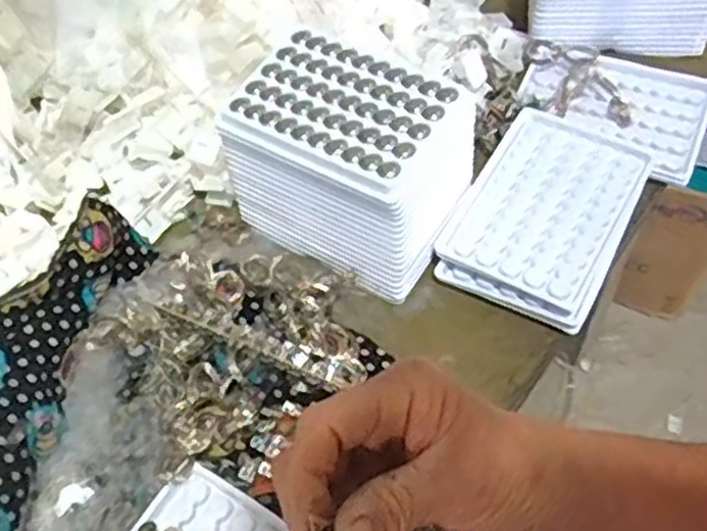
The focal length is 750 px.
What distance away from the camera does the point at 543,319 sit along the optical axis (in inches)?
17.71

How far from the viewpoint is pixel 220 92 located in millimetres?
528

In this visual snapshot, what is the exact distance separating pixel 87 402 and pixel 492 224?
0.893 feet

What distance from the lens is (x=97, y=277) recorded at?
454mm

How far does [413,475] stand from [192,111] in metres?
0.341

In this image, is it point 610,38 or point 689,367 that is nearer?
point 610,38

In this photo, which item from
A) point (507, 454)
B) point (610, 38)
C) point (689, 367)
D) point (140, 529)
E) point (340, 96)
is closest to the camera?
point (507, 454)

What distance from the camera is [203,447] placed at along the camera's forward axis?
16.10 inches

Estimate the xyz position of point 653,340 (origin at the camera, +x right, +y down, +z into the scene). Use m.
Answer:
(0.465, 0.116, 1.160)

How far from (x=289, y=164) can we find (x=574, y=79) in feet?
0.792

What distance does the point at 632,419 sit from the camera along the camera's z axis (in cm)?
111.4

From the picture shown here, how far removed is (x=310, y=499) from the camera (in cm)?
27.1

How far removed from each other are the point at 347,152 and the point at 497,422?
0.184 metres

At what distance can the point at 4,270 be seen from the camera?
478 millimetres

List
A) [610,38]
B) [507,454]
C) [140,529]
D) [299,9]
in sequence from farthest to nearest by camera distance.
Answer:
[610,38]
[299,9]
[140,529]
[507,454]

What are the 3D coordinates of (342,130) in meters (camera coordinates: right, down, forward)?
(-0.006, -0.077, 0.426)

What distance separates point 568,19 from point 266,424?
14.23 inches

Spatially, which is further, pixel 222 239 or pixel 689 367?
pixel 689 367

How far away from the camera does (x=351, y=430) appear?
0.282 m

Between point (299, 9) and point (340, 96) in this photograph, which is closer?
point (340, 96)

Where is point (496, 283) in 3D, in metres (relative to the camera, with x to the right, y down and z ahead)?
(0.088, 0.011, 0.459)

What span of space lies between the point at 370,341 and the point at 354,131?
0.129 meters

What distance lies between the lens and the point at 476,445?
0.285m
